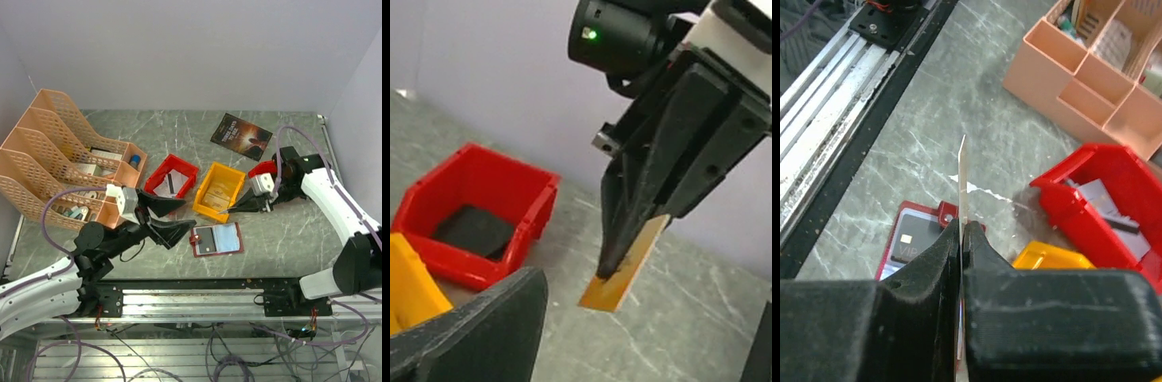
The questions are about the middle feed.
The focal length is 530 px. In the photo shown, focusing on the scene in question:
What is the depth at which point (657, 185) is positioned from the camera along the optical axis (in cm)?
28.5

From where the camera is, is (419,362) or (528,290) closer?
(419,362)

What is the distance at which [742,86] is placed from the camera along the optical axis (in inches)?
10.91

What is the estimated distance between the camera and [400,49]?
0.924 m

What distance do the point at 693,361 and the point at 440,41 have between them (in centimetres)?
66.1

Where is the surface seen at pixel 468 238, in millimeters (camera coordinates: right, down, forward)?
(-120, 53, 609)

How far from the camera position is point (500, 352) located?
11.6 centimetres

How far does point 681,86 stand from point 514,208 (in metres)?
0.425

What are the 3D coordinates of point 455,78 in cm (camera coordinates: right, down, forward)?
(-20.1, -18.5, 93.5)

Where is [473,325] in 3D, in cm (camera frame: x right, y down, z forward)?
(-2.0, 2.6, 10.5)

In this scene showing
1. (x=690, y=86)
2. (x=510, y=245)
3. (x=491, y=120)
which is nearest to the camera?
(x=690, y=86)

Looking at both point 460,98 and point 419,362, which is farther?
point 460,98

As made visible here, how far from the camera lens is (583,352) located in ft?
1.722

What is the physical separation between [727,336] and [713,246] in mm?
195

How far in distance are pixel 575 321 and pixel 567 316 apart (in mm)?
11

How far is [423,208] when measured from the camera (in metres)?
0.581

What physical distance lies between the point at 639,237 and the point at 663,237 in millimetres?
484

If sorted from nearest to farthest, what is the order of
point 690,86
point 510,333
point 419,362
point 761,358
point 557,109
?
point 419,362 < point 510,333 < point 690,86 < point 761,358 < point 557,109

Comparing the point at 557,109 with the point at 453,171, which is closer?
the point at 453,171

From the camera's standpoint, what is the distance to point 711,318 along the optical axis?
622 mm

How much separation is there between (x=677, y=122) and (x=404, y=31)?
0.742 metres

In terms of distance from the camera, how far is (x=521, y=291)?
0.427 feet

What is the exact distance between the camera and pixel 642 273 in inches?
26.20
